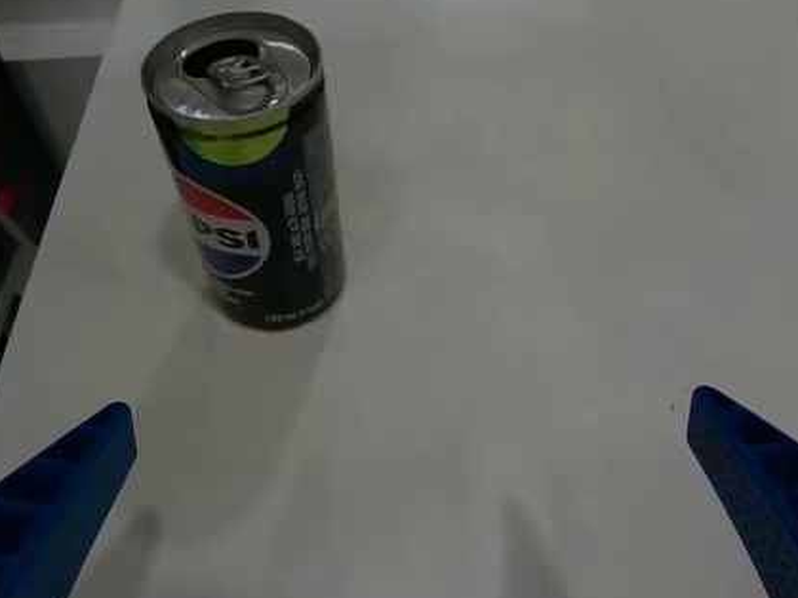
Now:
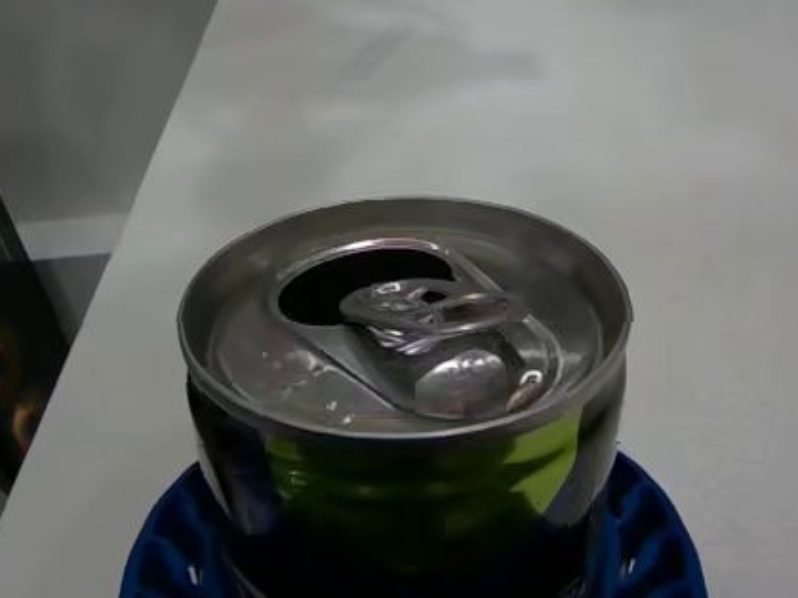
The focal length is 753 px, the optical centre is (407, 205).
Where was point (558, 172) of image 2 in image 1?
out of view
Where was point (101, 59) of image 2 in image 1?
out of view
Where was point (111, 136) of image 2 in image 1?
out of view
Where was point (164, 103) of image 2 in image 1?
out of view
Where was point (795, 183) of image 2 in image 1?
[585, 14]
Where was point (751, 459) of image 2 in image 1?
[489, 172]
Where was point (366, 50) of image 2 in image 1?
out of view
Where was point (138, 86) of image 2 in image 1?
out of view
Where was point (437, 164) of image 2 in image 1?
out of view
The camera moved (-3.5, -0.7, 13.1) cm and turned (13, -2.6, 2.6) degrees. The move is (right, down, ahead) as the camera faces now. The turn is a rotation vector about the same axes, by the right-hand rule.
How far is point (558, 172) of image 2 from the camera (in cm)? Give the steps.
Same point in image 1: out of view, so can't triangulate
Depth by eye ≈ 29.8 cm
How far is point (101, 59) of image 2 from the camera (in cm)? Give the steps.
Same point in image 1: out of view, so can't triangulate
Depth by eye ≈ 102.1 cm
